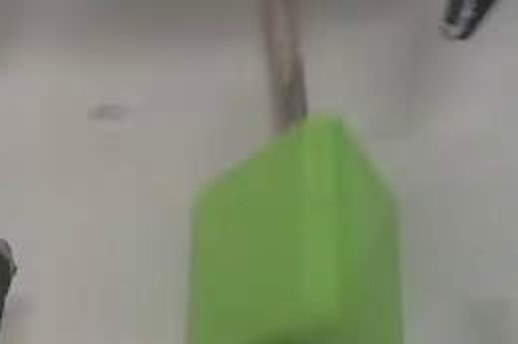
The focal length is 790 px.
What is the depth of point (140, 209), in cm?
12.4
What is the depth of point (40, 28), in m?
0.139
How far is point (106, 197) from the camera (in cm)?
12.5
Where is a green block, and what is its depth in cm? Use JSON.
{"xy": [297, 255], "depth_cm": 9.9}
